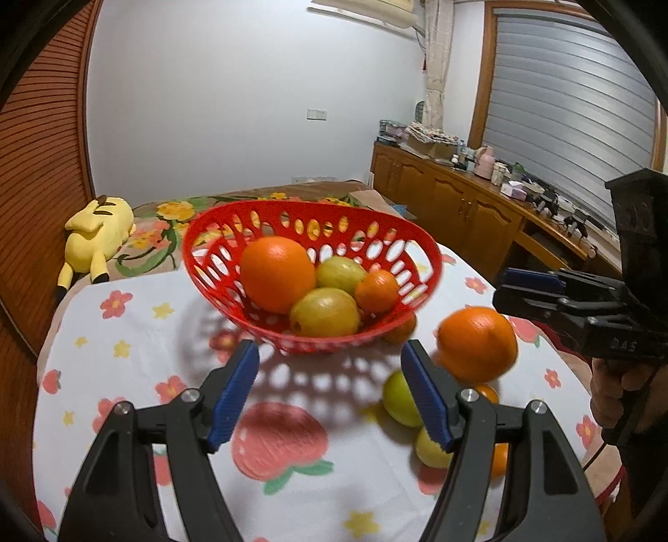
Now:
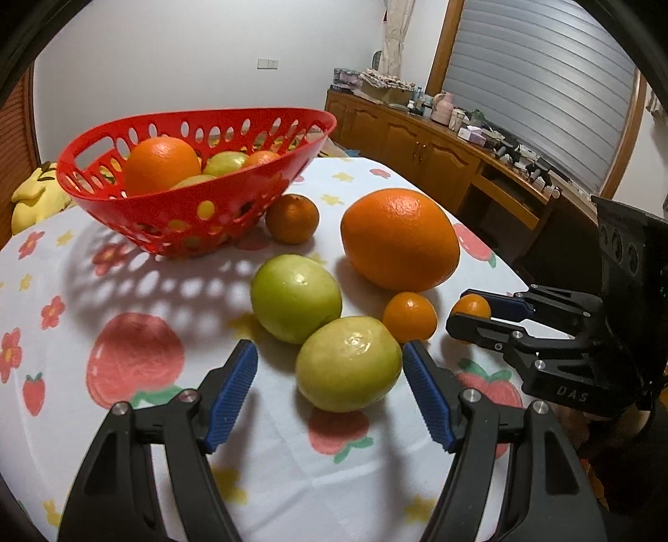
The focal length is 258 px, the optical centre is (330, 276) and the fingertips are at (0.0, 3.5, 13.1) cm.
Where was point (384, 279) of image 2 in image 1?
[467, 376]
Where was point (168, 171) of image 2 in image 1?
[288, 276]
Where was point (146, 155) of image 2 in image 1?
[265, 258]
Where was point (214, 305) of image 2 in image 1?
[345, 397]
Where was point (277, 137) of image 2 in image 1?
[375, 240]
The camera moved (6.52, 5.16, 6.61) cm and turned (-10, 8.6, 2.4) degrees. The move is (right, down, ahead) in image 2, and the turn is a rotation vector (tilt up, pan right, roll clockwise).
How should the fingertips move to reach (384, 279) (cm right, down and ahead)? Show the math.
Match in image 1: (467, 376)
Lens distortion: too large to triangulate
Estimated depth ~ 18.2 cm
Right of the camera = (x - centre x) * depth / focal length = (384 - 330) * 18.2 / 258 = 3.8 cm
Down from the camera = (y - centre y) * depth / focal length = (279 - 276) * 18.2 / 258 = 0.2 cm
From the fingertips = (right, down, depth) - fingertips = (3.8, 0.2, 18.2) - (0.0, 3.5, 13.1) = (3.8, -3.3, 5.1) cm
Between the fingers? no
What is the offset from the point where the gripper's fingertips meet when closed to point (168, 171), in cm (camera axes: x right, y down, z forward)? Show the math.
Match in image 1: (288, 276)
Lens distortion: too large to triangulate
Estimated depth ~ 17.5 cm
Right of the camera ~ -14.0 cm
Down from the camera ~ -9.1 cm
From the fingertips = (right, down, depth) - fingertips = (-14.0, -9.1, 17.5) - (0.0, 3.5, 13.1) = (-14.0, -12.6, 4.4) cm
Between the fingers? no
